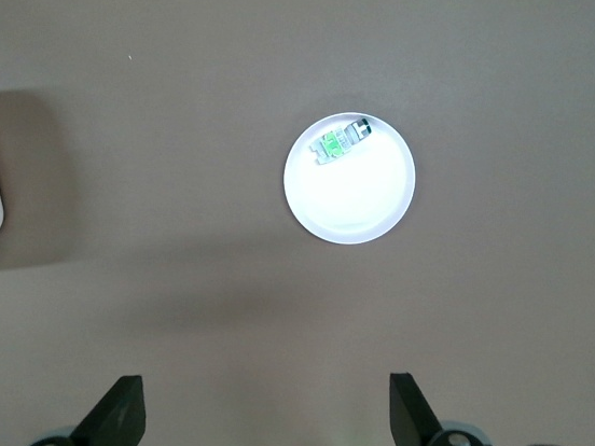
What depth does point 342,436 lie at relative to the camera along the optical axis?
66.6 centimetres

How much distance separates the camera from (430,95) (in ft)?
1.928

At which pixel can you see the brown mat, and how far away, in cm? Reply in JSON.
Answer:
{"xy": [163, 130], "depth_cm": 60.0}

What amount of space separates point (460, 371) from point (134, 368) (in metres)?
0.515

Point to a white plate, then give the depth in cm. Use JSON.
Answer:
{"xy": [357, 200], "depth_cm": 60.6}

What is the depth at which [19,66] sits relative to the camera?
0.590m

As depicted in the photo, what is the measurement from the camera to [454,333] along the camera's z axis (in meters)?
0.637

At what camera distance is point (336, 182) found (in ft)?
1.984

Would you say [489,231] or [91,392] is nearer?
[489,231]

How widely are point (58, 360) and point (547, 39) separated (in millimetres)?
868

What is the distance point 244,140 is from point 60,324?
0.408m

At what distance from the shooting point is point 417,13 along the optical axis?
1.879 feet

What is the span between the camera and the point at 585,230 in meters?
0.611

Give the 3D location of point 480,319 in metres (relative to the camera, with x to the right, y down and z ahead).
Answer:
(0.279, 0.147, 0.634)

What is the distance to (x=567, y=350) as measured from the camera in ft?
2.096

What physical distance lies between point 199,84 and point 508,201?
0.475 m

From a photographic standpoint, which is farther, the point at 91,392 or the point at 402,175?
the point at 91,392

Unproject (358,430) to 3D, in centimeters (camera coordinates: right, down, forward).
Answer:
(9.8, 33.5, 66.4)
